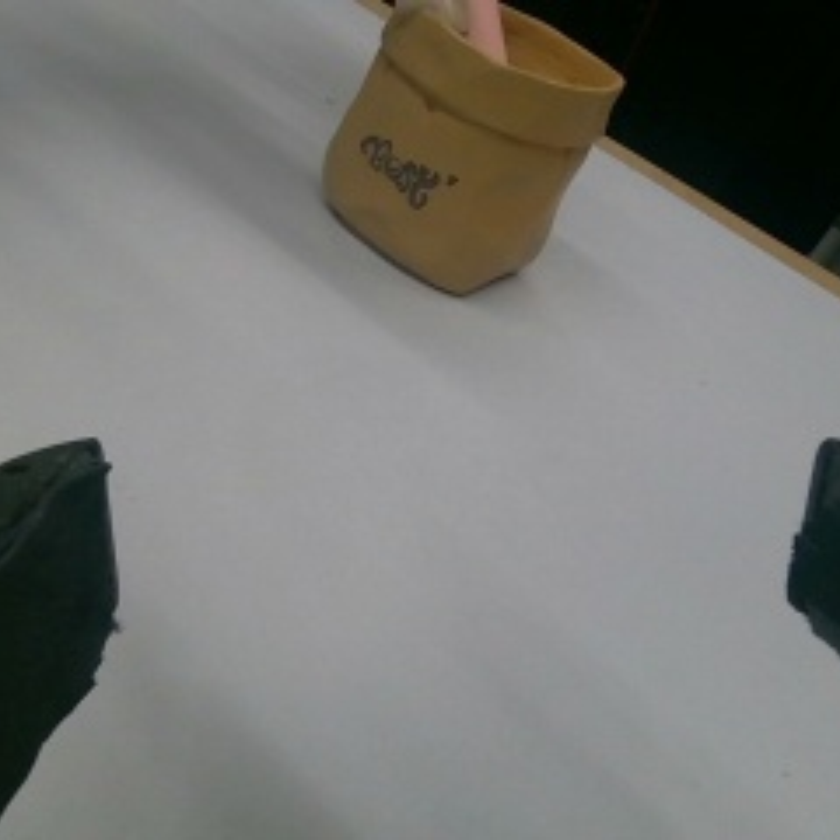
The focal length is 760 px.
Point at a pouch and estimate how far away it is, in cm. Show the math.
Pixel: (467, 131)
Edges: (362, 90), (562, 191)
Size in pixels = sqrt((562 - 362)^2 + (191 - 90)^2) = 224 px
Physical size: about 7.4 cm
Distance from the camera = focal length * physical size / size in pixels = 760 * 7.4 / 224 = 25.1 cm
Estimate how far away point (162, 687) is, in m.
0.135
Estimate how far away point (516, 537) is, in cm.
18.9
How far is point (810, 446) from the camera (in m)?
0.266
